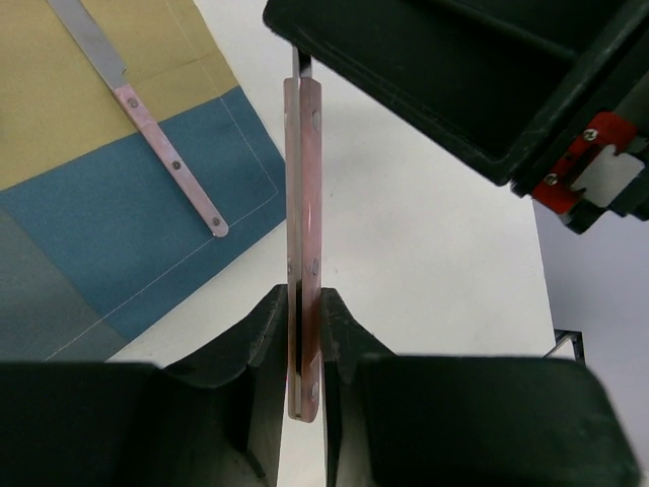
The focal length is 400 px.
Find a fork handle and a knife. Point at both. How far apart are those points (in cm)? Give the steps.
Fork handle: pixel (303, 202), depth ≈ 12.3 cm
Knife: pixel (166, 153), depth ≈ 26.2 cm
Difference across the image ≈ 10.9 cm
Depth difference = 26.2 - 12.3 = 13.9 cm
Distance = √(difference across the image² + depth difference²) = √(10.9² + 13.9²) = 17.7 cm
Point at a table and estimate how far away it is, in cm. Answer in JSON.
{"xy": [426, 254], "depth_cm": 43.3}
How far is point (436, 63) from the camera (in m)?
0.086
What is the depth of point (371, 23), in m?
0.094
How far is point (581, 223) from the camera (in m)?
0.077
